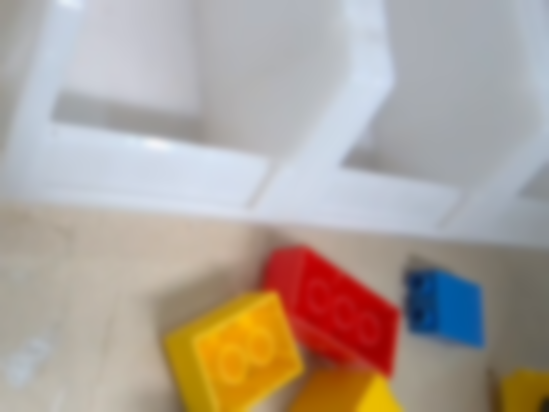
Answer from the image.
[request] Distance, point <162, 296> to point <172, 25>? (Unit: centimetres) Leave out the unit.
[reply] 11.9
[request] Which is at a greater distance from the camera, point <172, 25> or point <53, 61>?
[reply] point <172, 25>
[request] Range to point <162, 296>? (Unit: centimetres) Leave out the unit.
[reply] 22.1
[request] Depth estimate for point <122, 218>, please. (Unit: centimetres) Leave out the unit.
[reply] 21.3
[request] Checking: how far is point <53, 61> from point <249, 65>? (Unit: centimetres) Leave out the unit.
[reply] 11.3
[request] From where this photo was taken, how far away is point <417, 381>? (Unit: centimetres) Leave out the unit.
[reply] 32.7
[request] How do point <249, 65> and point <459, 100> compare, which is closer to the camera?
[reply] point <249, 65>
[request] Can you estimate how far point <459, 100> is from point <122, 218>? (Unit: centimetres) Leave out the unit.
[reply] 18.2
